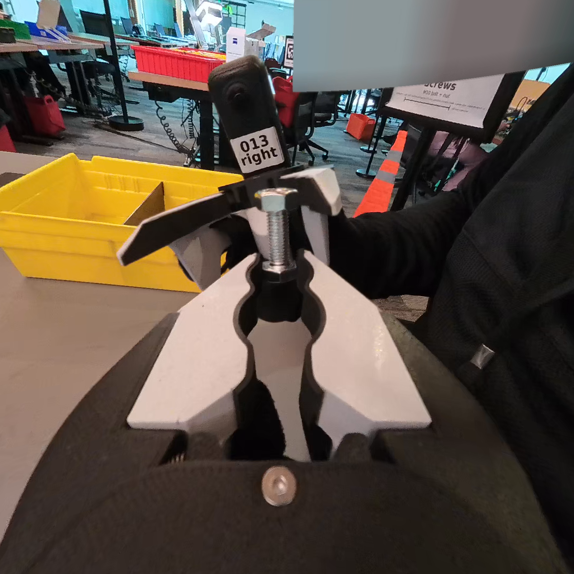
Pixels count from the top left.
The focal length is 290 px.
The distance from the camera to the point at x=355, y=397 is 69 mm.
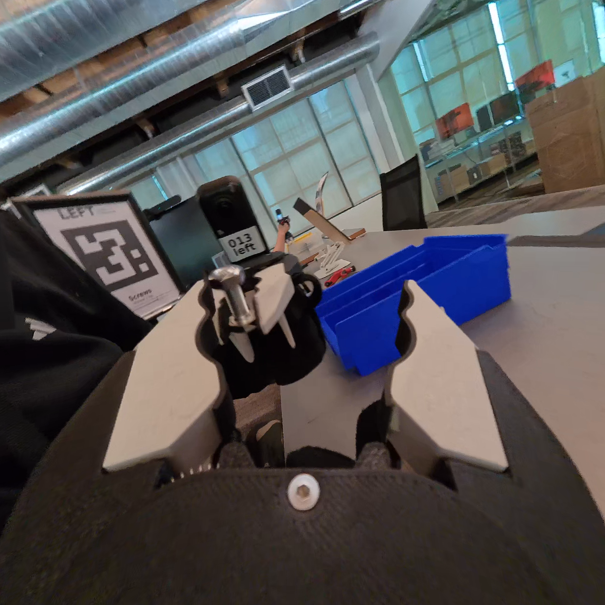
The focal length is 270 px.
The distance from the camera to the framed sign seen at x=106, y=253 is 638 mm.
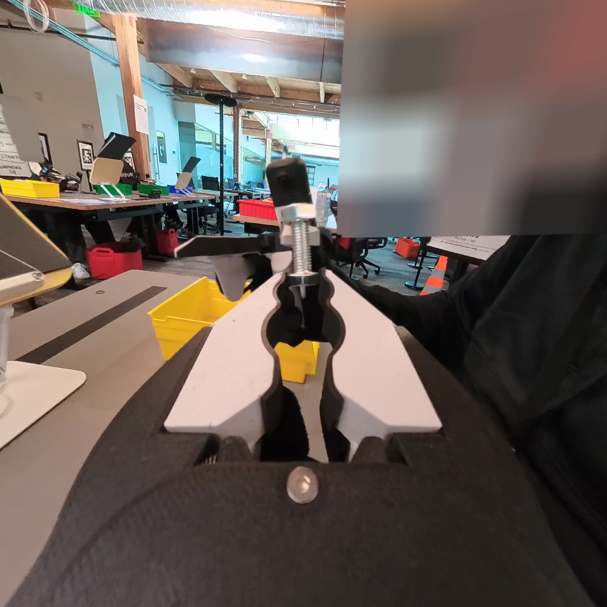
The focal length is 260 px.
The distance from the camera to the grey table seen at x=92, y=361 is 475 mm.
